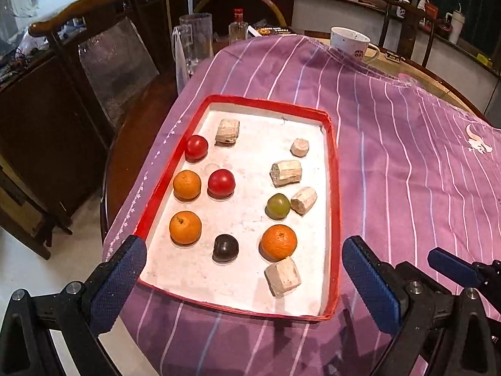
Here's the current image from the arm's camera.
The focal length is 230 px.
1. Measuring in pixels up from the bottom edge of the photo, is the green fruit seen at (278,205) at a lesser height than the white mug? Answer in JSON.
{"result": "yes"}
2. For the small bottle seen at (238,26) to have a smaller x coordinate than the white mug, which way must the x-axis increase across the image: left or right? Answer in JSON.
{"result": "right"}
3. Which is nearer to bumping into the bottom border of the picture: the small bottle seen at (238,26) or the dark plum? Answer in JSON.
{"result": "the dark plum"}
4. After rotating the image 180 degrees, does the white mug appear to the left of the small bottle seen at (238,26)? Answer in JSON.
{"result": "yes"}
5. Suppose the dark plum were placed in the white mug's spot. Would it appear larger in the camera image than it does now? Answer in JSON.
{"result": "no"}
6. Would a student be correct in claiming the camera is closer to the green fruit seen at (278,205) than to the white mug? Answer in JSON.
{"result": "yes"}
